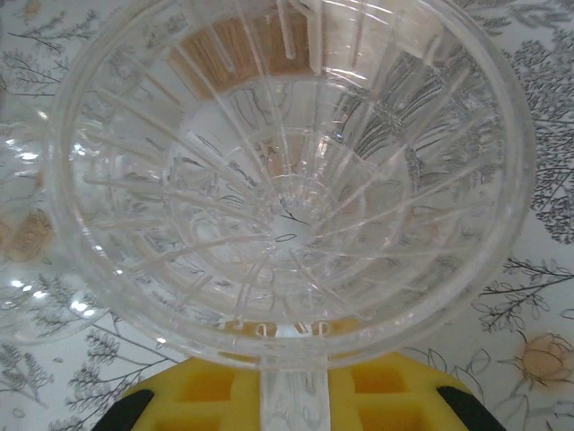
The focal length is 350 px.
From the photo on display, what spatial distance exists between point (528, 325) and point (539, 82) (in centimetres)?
11.4

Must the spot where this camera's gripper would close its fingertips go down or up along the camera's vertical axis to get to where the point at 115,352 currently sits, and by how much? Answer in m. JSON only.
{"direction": "down", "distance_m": 0.028}

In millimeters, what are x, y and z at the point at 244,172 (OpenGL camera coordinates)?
(-20, 19, -157)

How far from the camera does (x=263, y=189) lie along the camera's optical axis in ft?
0.520

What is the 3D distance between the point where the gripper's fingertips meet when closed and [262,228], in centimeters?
7.0

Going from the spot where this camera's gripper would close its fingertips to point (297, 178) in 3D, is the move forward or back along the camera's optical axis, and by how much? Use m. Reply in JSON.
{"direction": "forward", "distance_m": 0.066}

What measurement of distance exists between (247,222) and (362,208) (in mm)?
50

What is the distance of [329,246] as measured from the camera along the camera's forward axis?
15.1cm

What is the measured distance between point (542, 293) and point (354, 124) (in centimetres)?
10.3

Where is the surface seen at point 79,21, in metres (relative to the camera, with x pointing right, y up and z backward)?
(-0.141, 0.129, -0.231)

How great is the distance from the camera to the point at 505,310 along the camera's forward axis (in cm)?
14.0

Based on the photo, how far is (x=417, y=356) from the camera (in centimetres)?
14.0

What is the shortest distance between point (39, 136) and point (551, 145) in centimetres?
27.4

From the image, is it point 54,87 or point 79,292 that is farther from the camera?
point 54,87

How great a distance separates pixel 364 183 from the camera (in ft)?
0.491

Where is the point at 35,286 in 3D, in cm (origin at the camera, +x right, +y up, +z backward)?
(-13.0, -3.7, -17.8)

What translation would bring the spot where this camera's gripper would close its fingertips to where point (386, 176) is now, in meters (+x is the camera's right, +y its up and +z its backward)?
(0.039, 0.052, -0.052)

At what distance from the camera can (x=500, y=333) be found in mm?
138

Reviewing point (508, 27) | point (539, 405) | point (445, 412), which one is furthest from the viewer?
point (508, 27)

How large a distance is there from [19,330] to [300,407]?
14.3 centimetres

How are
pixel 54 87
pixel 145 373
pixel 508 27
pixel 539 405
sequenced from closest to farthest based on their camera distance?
pixel 539 405 < pixel 145 373 < pixel 508 27 < pixel 54 87

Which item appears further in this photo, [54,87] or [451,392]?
[54,87]

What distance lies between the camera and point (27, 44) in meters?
0.233

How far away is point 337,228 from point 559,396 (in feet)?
0.337

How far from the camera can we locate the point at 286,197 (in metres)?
0.158

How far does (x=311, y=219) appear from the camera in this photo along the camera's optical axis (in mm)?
155
